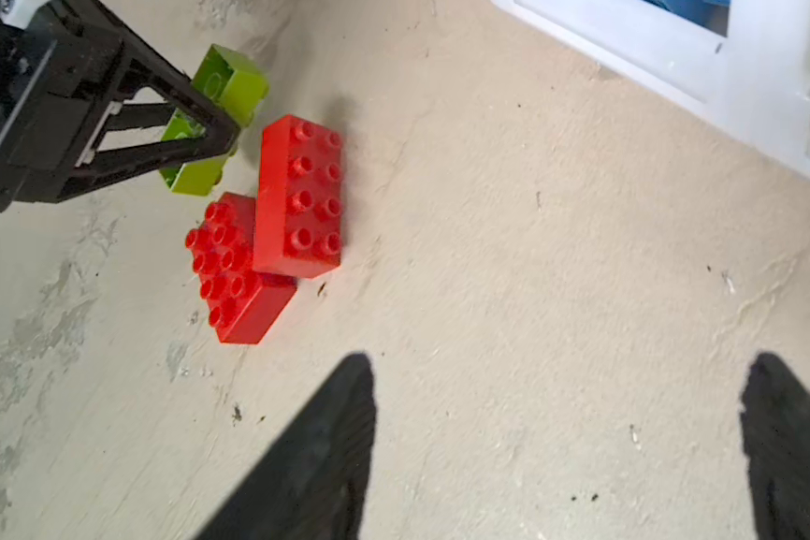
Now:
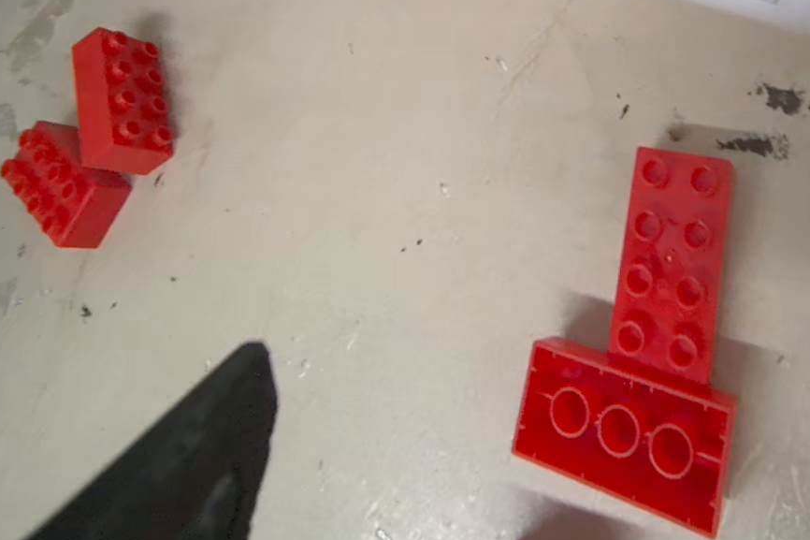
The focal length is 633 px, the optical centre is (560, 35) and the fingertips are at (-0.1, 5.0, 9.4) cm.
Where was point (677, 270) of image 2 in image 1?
out of view
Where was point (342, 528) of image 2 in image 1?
out of view
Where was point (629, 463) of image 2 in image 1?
out of view
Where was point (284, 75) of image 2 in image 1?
[462, 208]
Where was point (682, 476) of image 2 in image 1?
out of view
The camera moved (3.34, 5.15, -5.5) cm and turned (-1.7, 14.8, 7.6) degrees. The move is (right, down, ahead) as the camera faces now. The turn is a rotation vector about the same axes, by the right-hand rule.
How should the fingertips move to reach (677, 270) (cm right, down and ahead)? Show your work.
In image 1: out of view, so can't triangulate
Depth by eye ~ 20.0 cm
Right of the camera ~ 3.7 cm
Down from the camera ~ 7.0 cm
Offset = (right, down, depth) - fingertips = (3.7, 7.0, 20.0) - (-0.1, 5.0, 9.4) = (3.8, 2.0, 10.6) cm
Between the fingers? no
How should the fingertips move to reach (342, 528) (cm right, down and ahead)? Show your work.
In image 1: out of view, so can't triangulate
Depth by eye ~ 23.2 cm
Right of the camera ~ -8.0 cm
Down from the camera ~ 17.0 cm
Offset = (right, down, depth) - fingertips = (-8.0, 17.0, 23.2) - (-0.1, 5.0, 9.4) = (-7.9, 12.0, 13.8) cm
Between the fingers? no
